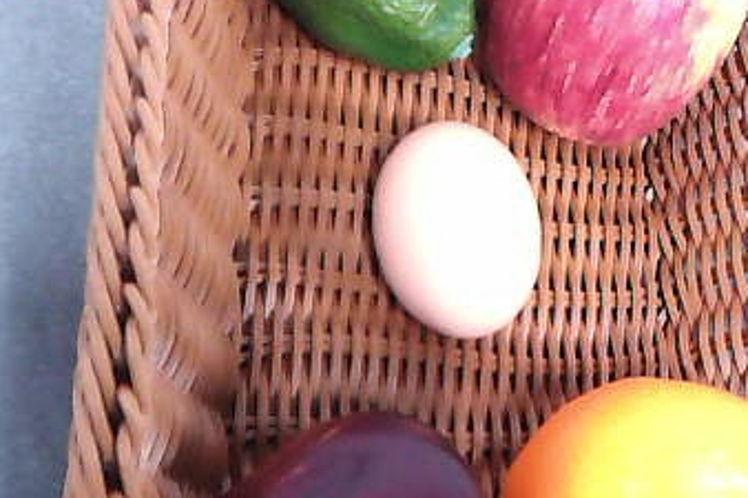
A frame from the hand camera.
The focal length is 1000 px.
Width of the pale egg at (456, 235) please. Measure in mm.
Maybe 43 millimetres.
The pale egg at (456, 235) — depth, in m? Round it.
0.25 metres.
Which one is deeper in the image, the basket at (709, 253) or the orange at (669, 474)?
The basket, I'd say.
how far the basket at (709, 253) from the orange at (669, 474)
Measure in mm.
I'd say 104 millimetres.
